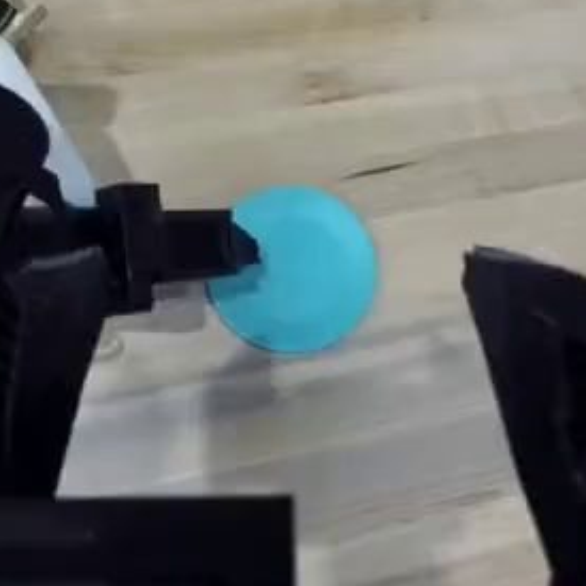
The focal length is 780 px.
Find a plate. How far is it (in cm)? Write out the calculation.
Position in the image: (293, 303)
Opposite edges: (271, 350), (322, 192)
Size in the image = sqrt((322 - 271)**2 + (350 - 192)**2) = 166 px
Actual size ~ 11.4 cm
Distance = focal length * actual size / size in the image = 780 * 11.4 / 166 = 53.6 cm
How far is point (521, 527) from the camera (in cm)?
49.6
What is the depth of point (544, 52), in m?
0.597
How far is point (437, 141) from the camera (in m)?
0.568
